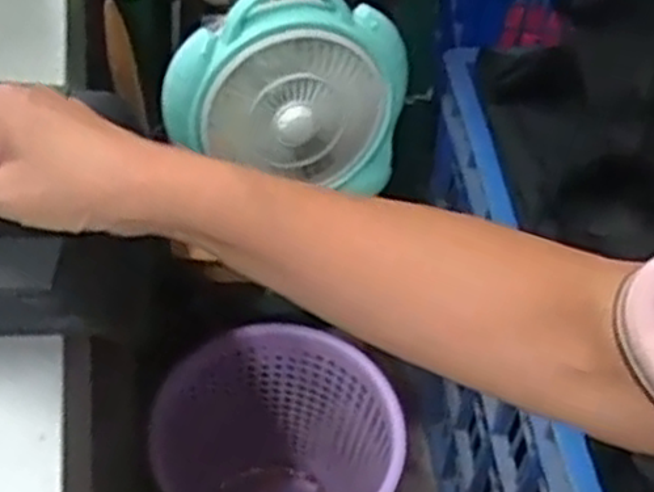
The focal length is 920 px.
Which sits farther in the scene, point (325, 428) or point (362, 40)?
point (325, 428)

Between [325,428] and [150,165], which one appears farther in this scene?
[325,428]

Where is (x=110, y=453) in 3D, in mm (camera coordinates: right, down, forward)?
(-256, 245, 1071)

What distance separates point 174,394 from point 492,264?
73.9 centimetres

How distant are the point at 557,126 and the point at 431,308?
52.7 cm

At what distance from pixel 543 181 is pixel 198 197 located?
1.832 feet

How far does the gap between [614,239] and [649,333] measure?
0.56m

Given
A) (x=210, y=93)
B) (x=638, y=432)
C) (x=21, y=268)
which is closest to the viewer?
(x=638, y=432)

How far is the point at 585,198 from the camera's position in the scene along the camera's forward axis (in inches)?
34.95

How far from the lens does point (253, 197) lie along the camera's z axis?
0.41 m

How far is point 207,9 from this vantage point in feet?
5.48

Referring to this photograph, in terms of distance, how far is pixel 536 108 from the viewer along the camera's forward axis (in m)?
0.92

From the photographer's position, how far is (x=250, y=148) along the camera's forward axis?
2.984 ft

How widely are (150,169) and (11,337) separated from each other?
0.534 feet

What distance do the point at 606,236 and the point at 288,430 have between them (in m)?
0.47

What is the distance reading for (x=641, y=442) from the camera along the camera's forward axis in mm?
405

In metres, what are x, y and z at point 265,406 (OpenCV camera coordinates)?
(-0.076, 0.197, 1.130)

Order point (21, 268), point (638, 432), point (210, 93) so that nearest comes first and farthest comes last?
1. point (638, 432)
2. point (21, 268)
3. point (210, 93)

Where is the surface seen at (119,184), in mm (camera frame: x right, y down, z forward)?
(-92, -27, 404)

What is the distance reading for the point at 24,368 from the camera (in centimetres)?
49.2

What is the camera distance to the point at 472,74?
41.18 inches

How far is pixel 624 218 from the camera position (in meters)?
0.89
